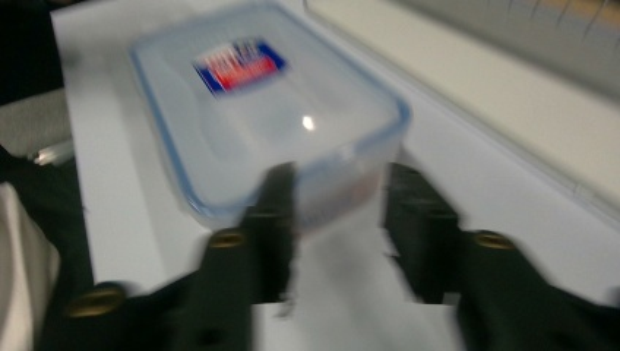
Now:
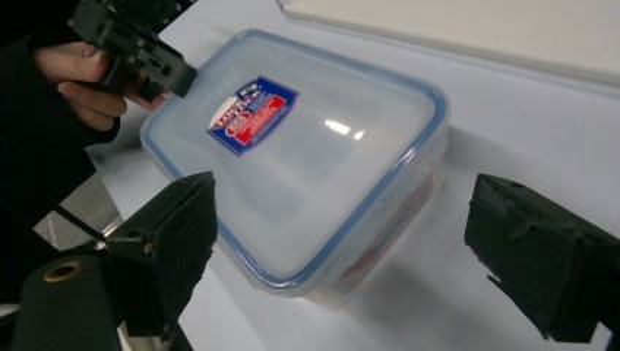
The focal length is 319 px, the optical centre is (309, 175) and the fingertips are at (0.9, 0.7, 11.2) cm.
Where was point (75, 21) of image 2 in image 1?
out of view
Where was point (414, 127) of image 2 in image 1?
[367, 128]
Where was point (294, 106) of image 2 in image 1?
[280, 77]
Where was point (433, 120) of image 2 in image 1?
[387, 129]
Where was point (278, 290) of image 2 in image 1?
[201, 216]
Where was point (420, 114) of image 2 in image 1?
[380, 120]
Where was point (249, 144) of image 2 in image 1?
[229, 91]
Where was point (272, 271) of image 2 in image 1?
[202, 198]
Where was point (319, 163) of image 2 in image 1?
[278, 129]
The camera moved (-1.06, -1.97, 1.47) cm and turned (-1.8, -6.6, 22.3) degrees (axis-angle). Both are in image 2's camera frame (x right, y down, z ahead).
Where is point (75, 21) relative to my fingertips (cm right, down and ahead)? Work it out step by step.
Same point in image 1: out of view, so can't triangulate
Depth by eye ≈ 24.9 cm
Right of the camera ≈ -18.5 cm
Down from the camera ≈ -12.2 cm
Offset = (right, down, depth) − fingertips = (-18.5, -12.2, 24.9) − (0.9, 0.7, 11.2) = (-19.4, -12.9, 13.7) cm
Would closing now pinch that exact spot? no
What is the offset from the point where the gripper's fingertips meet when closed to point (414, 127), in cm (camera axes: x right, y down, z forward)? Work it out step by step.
Same point in image 1: (367, 128)
Lens distortion: small
Corrected for the turn = (367, 128) rotated by (1.8, 6.6, -22.3) degrees = (380, 90)
Disparity in y = 90 − 127 = -37 px
Pixels from centre = 90 − 175 = -85 px
Depth = (focal length × move down − pixels from centre × move ahead) ÷ disparity = (319 × (-1.97) − (-85) × 1.47) ÷ (-37) = (-628.43 − (-124.95)) ÷ (-37) = -503.48 ÷ (-37) = 13.6 cm
Right of the camera = (x − centre x) × depth ÷ focal length = (414 − 309) × 13.6 ÷ 319 = 4.5 cm
Down from the camera = (y − centre y) × depth ÷ focal length = (127 − 175) × 13.6 ÷ 319 = -2.0 cm
Offset = (right, down, depth) − fingertips = (4.5, -2.0, 13.6) − (0.9, 0.7, 11.2) = (3.6, -2.7, 2.4) cm
Would closing now pinch that exact spot? no
